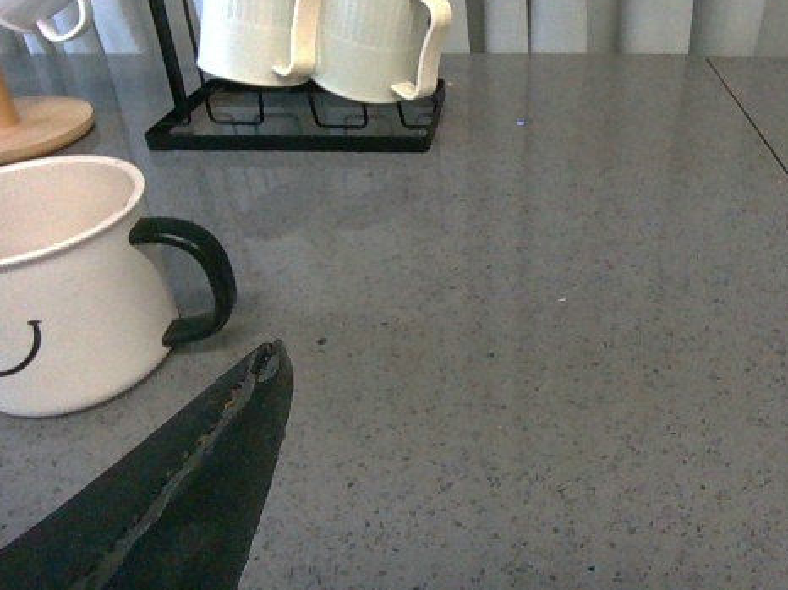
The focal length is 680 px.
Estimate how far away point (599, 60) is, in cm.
70.7
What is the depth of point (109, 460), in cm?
27.0
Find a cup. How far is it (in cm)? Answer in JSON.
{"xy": [46, 279], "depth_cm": 25.1}
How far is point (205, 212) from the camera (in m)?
0.44
